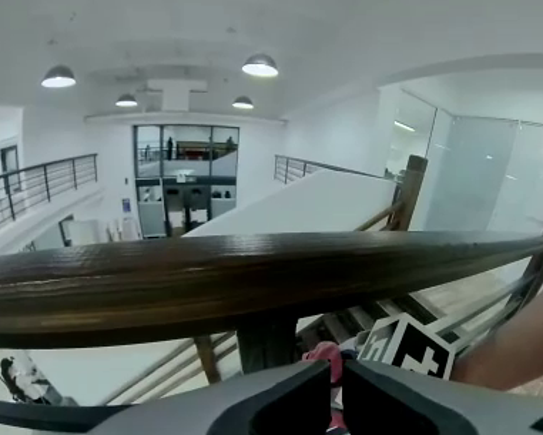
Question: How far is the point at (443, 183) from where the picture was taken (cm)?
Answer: Around 322.7 cm.

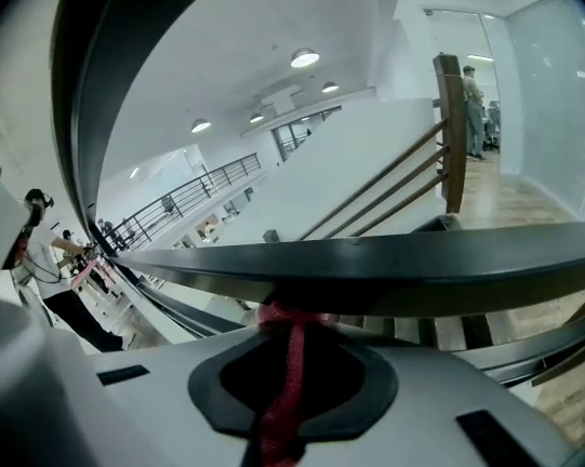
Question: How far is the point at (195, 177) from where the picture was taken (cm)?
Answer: Around 627.2 cm.

